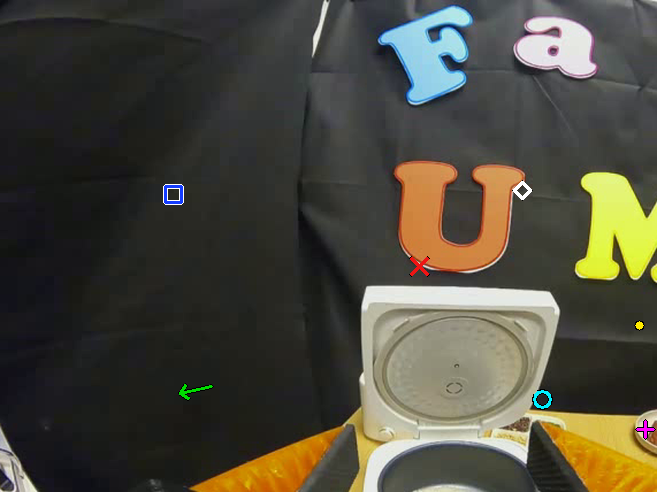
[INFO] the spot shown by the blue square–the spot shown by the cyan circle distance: 40in
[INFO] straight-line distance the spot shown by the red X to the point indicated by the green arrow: 27in
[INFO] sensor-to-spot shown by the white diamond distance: 30in
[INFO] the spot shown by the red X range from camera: 35in
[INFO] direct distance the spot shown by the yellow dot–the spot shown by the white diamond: 19in
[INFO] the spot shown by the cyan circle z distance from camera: 29in
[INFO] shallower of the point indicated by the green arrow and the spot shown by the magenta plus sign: the spot shown by the magenta plus sign
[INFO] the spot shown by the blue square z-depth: 28in
